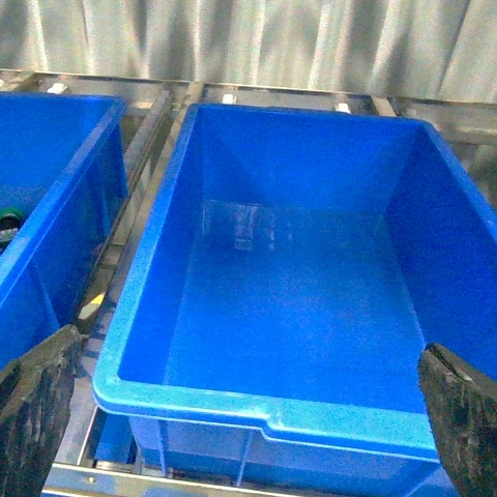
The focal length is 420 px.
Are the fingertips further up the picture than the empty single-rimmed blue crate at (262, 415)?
Yes.
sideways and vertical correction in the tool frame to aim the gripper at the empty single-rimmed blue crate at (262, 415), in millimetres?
Right: 23 mm / down: 143 mm.
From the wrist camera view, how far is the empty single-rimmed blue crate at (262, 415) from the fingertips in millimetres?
Around 171 mm.
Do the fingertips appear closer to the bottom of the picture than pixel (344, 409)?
No.
